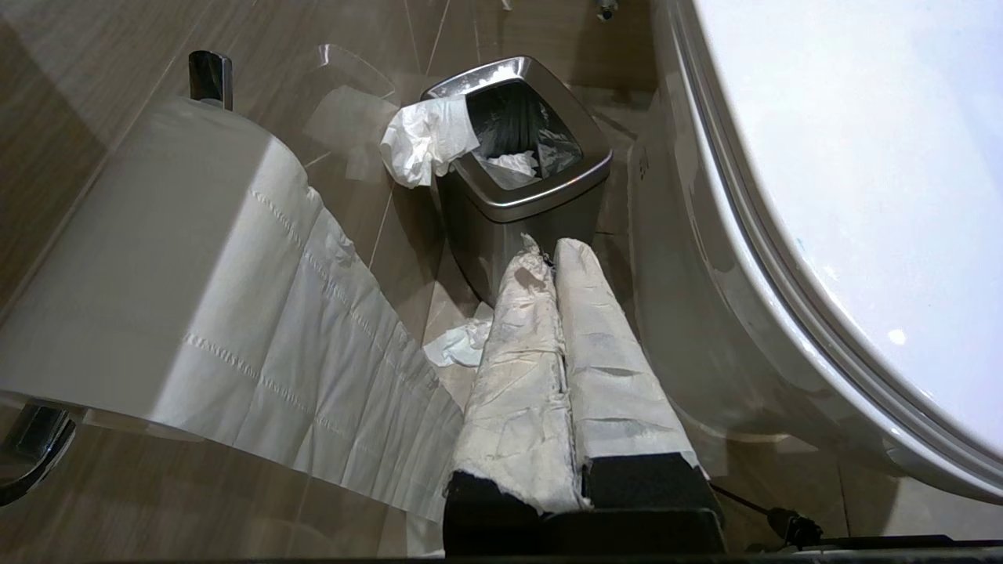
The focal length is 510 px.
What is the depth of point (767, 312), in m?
0.352
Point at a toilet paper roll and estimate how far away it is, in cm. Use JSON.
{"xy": [204, 322], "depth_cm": 14.8}
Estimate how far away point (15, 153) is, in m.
0.172
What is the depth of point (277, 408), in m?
0.190
